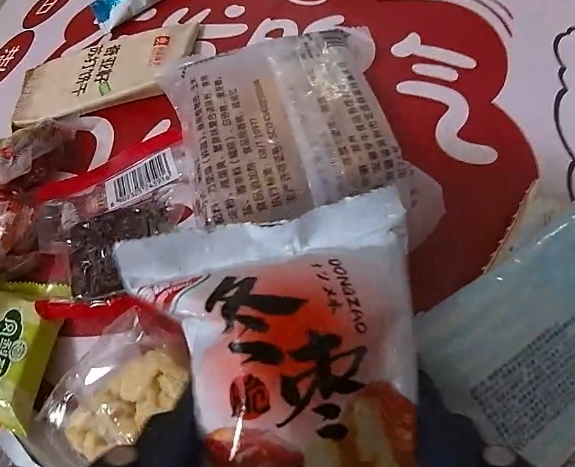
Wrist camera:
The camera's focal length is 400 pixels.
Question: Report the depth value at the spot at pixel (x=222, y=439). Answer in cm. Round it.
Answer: Its depth is about 8 cm.

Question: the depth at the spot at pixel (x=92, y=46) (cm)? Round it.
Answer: It's about 23 cm away.

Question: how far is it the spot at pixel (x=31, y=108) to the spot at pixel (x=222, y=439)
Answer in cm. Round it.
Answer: About 22 cm, straight-line.

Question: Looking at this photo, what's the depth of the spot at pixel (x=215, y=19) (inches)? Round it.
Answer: About 9 in.

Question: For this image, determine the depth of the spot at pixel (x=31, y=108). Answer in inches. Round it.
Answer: I'd estimate 8 in.

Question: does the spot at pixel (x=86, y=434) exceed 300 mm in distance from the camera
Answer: no

